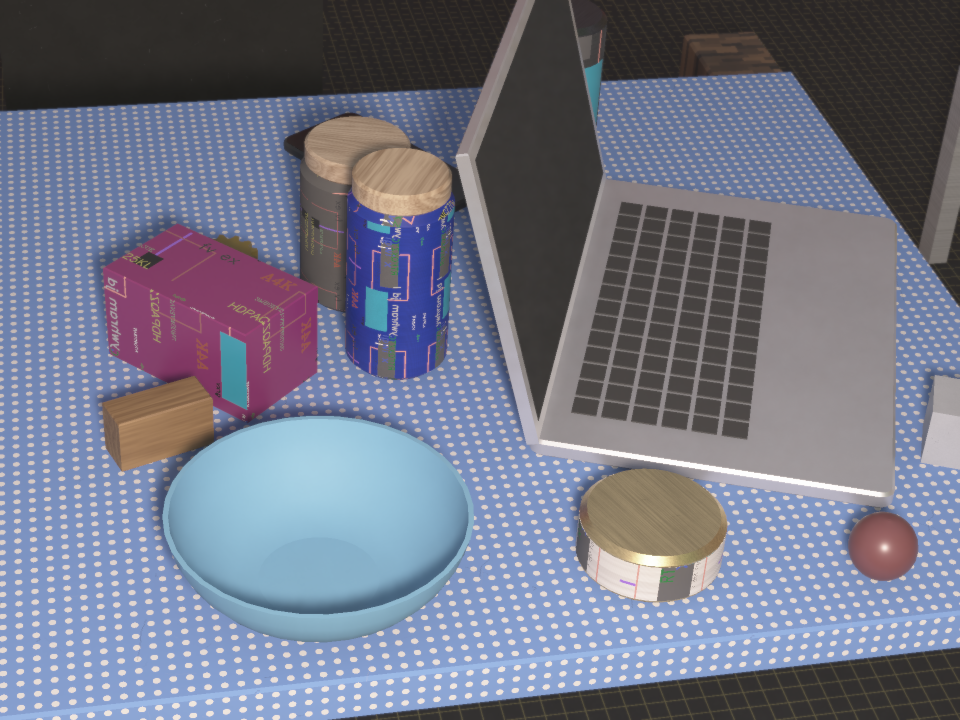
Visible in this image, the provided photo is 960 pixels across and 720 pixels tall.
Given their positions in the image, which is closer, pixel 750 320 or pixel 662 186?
pixel 750 320

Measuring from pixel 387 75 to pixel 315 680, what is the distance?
2595 mm

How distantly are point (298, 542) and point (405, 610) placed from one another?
12.1 cm

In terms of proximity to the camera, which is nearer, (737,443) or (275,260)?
(737,443)

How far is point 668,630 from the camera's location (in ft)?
3.480

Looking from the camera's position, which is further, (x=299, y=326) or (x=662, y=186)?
(x=662, y=186)

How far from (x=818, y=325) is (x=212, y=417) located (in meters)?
0.418

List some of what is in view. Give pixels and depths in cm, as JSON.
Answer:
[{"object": "ball", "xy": [883, 546], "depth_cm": 107.8}, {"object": "jar", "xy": [398, 263], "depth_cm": 117.6}]

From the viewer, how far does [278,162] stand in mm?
1454

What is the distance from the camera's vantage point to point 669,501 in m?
1.097

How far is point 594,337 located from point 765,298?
0.441ft

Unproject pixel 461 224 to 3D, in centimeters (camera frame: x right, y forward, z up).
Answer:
(-1.4, 139.5, 9.9)

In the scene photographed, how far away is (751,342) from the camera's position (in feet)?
4.166

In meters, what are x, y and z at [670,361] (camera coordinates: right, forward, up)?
(0.125, 1.249, -0.001)

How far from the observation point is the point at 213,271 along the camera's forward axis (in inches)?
47.43

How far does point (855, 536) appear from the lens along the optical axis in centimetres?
109.1

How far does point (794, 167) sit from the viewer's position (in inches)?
58.66

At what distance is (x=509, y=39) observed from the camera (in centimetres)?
118.5
